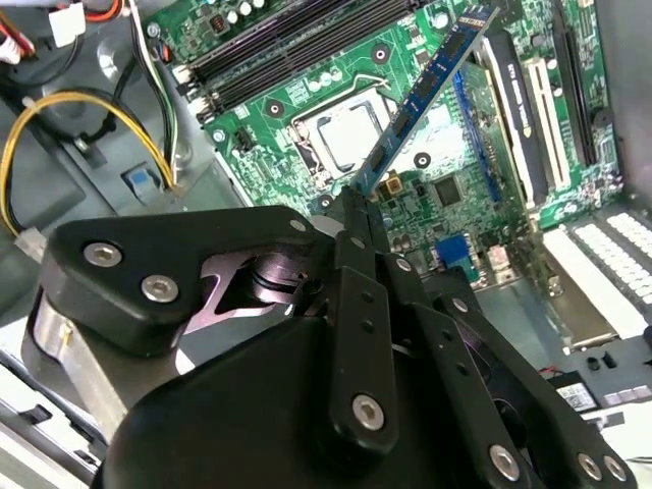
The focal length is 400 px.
What is the distance between the camera and pixel (648, 175)?
(a) 138 mm (b) 41 mm (c) 75 mm (d) 252 mm
Answer: d
Next, the distance between the processor at (342, 132) and pixel (347, 94).
(a) 24 mm (b) 12 mm
Answer: a
Can you see whether pixel (33, 340) or the processor at (342, 132) is farther from the camera?
(a) the processor at (342, 132) (b) pixel (33, 340)
Answer: a
Could you estimate how far pixel (443, 26) is from the camera?
(a) 236 mm (b) 535 mm (c) 355 mm (d) 805 mm
Answer: a
Which is farther away in this picture, pixel (179, 257) or pixel (36, 458)?
(a) pixel (36, 458) (b) pixel (179, 257)
Answer: a
